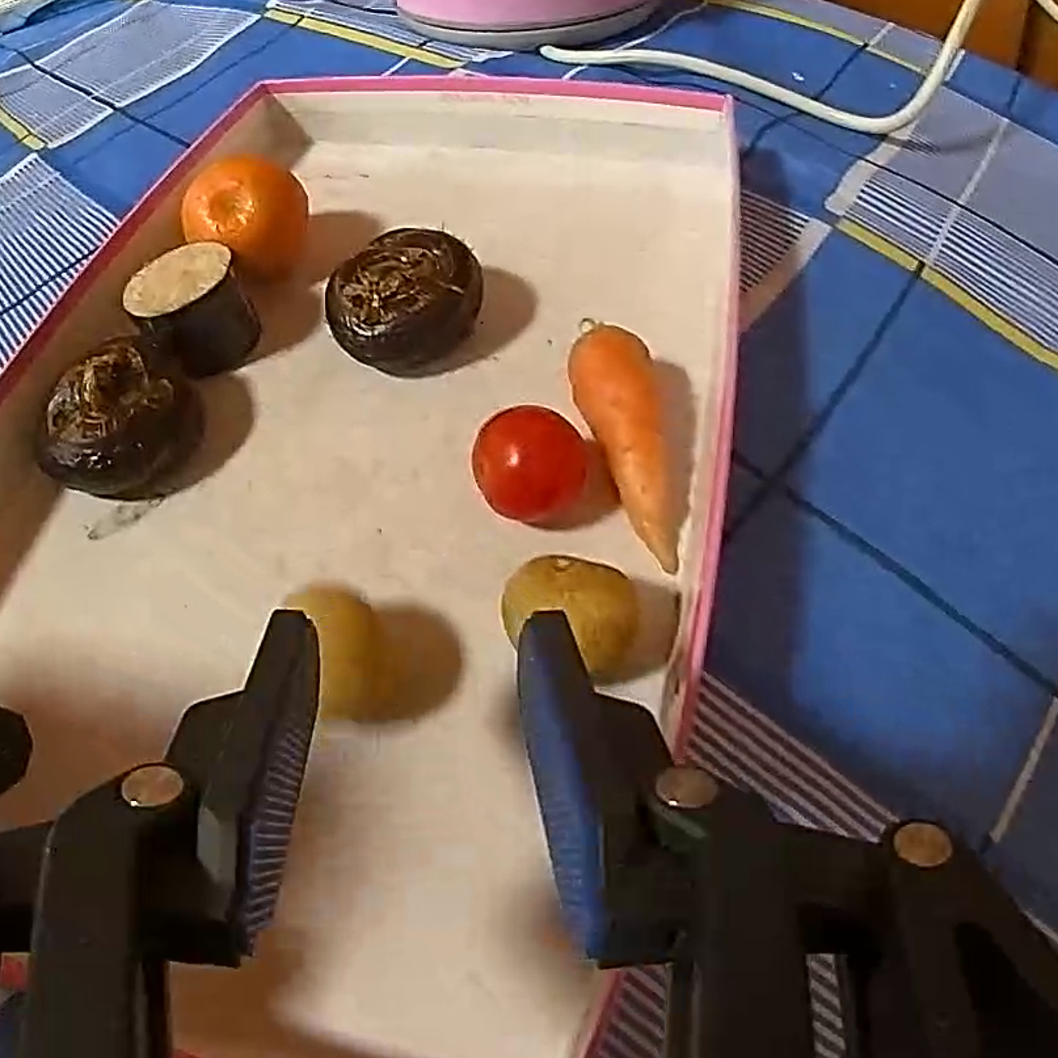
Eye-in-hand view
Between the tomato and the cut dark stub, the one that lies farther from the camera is the cut dark stub.
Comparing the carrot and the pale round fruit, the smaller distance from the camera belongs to the pale round fruit.
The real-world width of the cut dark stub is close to 0.033m.
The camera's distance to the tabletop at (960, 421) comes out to 0.193m.
